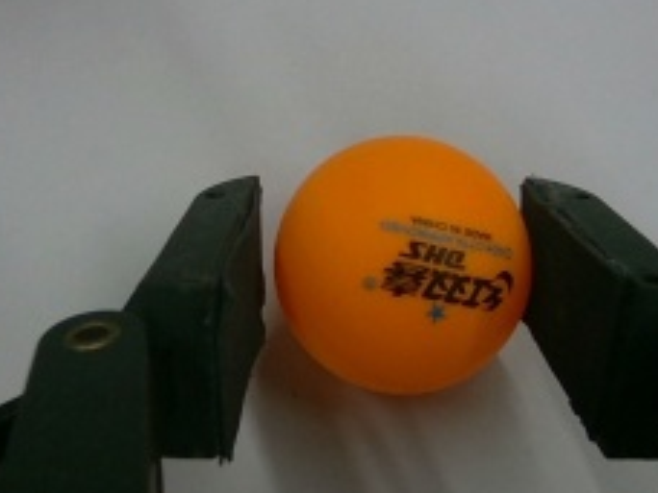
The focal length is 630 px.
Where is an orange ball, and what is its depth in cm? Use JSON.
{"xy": [402, 260], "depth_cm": 6.8}
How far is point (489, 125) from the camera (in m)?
0.138
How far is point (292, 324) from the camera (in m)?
0.081
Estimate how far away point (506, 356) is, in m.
0.116
